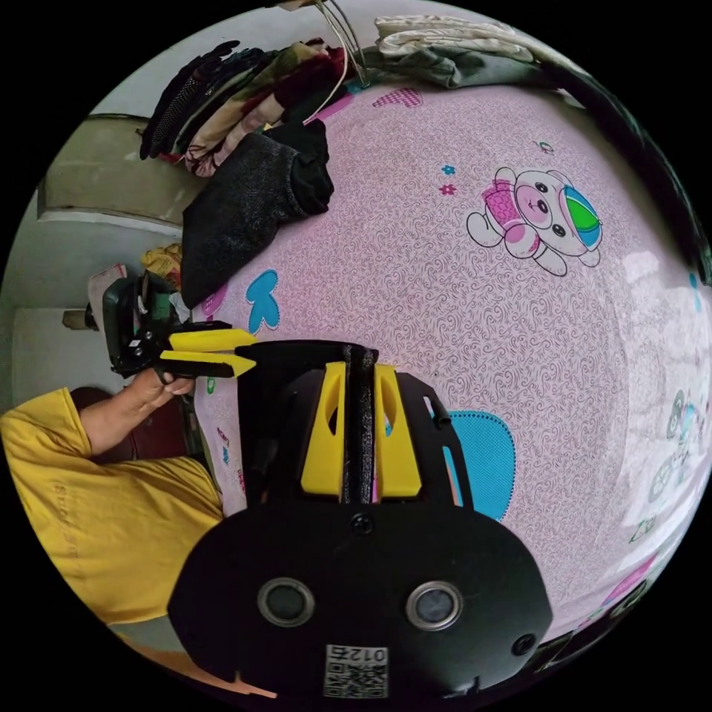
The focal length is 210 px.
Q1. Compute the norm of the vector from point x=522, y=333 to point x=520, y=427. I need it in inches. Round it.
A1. The real-world distance between point x=522, y=333 and point x=520, y=427 is approximately 3 in.

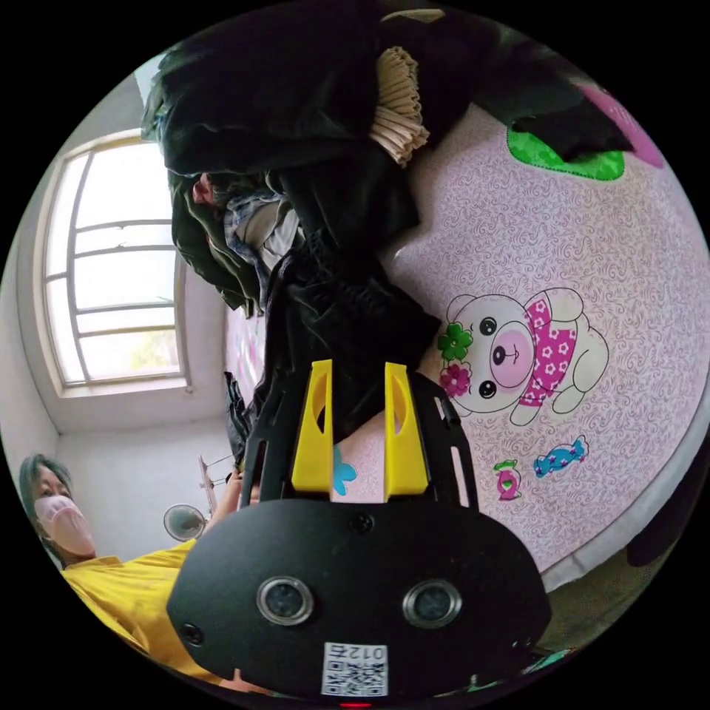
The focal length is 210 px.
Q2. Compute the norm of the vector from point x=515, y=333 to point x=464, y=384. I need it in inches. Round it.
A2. The real-world distance between point x=515, y=333 and point x=464, y=384 is approximately 3 in.

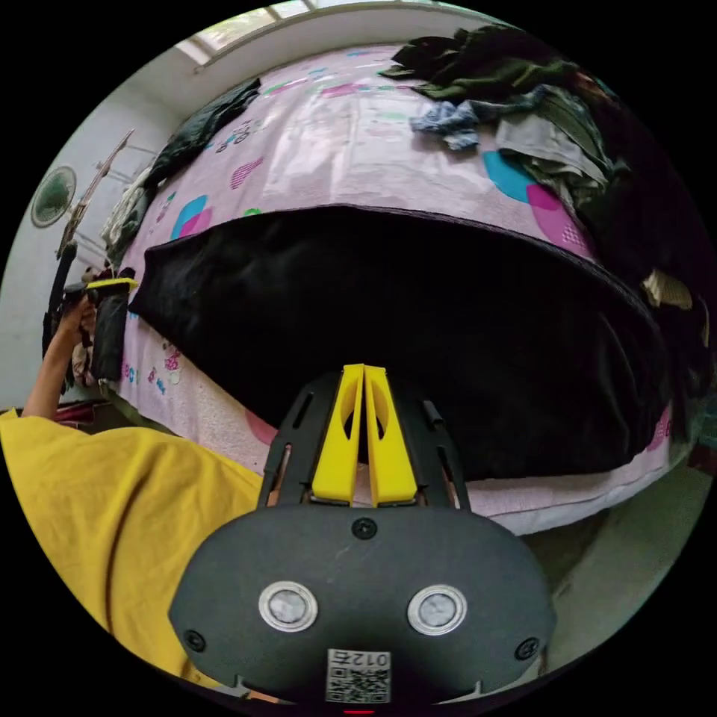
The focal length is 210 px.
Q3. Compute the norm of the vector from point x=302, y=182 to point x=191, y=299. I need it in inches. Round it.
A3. The real-world distance between point x=302, y=182 and point x=191, y=299 is approximately 12 in.

